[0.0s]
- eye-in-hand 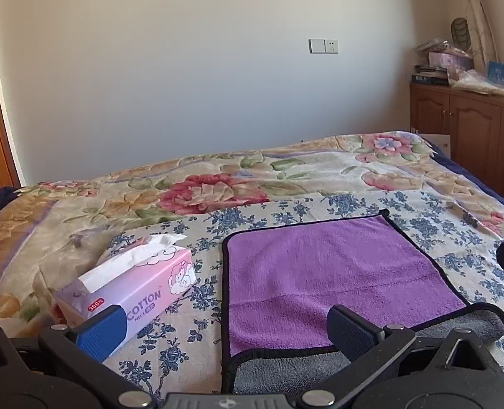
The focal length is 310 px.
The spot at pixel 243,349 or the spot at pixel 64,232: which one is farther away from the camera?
The spot at pixel 64,232 is further away.

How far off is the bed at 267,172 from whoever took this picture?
Maybe 88.1 cm.

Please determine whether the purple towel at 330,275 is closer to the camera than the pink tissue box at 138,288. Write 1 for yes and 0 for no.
0

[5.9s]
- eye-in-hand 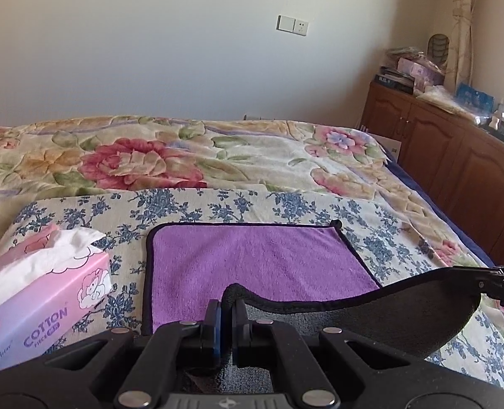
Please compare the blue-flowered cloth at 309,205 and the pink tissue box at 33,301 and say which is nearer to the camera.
The pink tissue box, it seems.

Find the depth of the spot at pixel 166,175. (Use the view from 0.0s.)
About 90.2 cm.

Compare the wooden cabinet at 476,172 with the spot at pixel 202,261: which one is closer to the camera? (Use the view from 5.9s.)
The spot at pixel 202,261 is the nearer one.

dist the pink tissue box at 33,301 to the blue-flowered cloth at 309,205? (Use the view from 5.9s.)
Roughly 45.8 cm.

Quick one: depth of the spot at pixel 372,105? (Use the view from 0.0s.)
I'd say 176.9 cm.

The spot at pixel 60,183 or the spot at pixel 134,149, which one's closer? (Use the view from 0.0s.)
That's the spot at pixel 60,183.

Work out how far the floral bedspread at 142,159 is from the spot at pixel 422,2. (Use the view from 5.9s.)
roughly 208.9 cm

